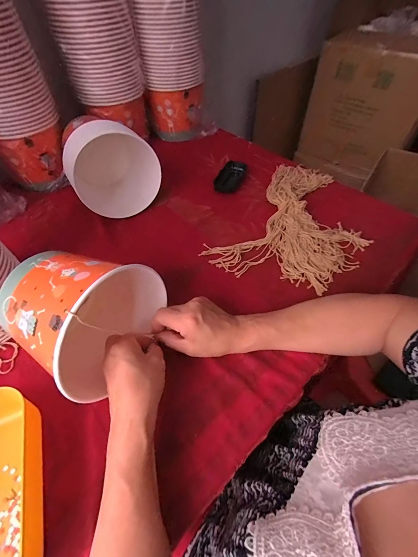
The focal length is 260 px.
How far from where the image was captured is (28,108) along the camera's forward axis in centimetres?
49.4

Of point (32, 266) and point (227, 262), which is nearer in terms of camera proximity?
point (32, 266)

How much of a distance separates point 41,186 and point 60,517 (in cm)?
62.8

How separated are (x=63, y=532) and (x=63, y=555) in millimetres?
17

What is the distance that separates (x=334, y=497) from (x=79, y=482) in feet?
0.863

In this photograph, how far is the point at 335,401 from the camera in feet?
2.192

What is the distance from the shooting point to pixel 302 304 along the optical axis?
355 millimetres

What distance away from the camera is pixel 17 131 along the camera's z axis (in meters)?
0.506

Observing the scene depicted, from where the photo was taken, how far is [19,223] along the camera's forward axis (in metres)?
0.541

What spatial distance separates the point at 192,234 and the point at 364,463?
16.42 inches

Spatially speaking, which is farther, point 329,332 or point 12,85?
point 12,85

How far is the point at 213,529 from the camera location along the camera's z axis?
1.269 ft

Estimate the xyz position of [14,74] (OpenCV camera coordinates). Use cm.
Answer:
(-34.2, -35.9, 45.2)

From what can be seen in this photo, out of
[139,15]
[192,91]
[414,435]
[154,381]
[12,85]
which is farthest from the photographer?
[192,91]

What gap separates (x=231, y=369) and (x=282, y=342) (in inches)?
3.08

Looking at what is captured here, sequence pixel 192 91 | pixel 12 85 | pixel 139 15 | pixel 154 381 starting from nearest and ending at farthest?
pixel 154 381 < pixel 12 85 < pixel 139 15 < pixel 192 91

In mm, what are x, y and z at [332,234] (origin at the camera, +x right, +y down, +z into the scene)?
(232, -84, 483)

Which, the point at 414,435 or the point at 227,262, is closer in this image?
the point at 414,435

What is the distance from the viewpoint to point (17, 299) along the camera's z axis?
276mm

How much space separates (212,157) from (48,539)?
75.4 centimetres

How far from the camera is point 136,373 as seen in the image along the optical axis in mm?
276

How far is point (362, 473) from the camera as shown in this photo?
200 mm

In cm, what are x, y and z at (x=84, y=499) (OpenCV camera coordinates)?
(-13.5, 24.1, 27.9)
